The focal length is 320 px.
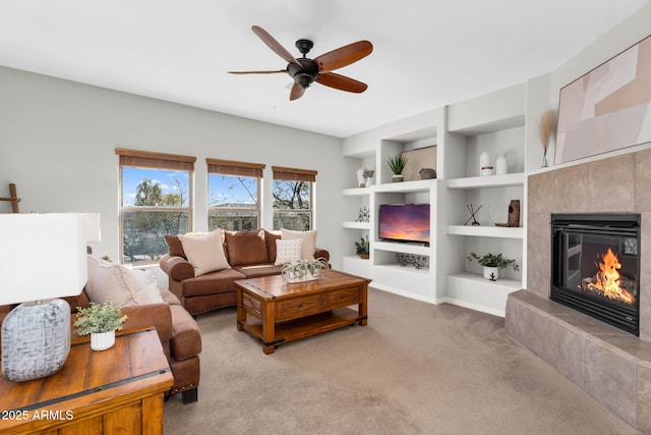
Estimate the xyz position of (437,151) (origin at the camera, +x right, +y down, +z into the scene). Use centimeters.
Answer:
(158, -93, 448)

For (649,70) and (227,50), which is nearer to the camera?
(649,70)

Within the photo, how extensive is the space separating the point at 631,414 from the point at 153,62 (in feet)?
15.0

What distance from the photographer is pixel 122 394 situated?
1128 millimetres

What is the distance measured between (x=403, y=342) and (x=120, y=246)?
143 inches

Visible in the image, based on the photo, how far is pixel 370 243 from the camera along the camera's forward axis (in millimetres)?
5344

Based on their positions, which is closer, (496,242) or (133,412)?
(133,412)

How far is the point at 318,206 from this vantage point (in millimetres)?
5957

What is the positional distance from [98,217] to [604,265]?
443 cm

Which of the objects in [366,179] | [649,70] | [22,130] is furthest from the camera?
[366,179]

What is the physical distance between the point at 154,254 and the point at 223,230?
38.0 inches

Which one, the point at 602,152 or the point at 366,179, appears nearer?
the point at 602,152

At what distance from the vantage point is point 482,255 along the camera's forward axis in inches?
177

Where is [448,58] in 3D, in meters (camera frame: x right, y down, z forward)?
(1.16, -1.50, 3.03)

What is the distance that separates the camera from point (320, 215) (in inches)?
236

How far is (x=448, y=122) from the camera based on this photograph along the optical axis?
438cm

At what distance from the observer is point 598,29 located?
2529 mm

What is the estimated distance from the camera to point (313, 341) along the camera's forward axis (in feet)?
9.80

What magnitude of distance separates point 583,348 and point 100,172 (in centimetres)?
505

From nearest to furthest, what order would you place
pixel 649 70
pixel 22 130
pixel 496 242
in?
pixel 649 70 → pixel 22 130 → pixel 496 242

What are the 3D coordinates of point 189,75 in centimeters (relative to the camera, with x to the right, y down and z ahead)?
(-147, -153, 346)

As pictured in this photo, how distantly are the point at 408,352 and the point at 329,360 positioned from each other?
706 mm

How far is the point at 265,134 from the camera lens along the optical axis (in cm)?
526
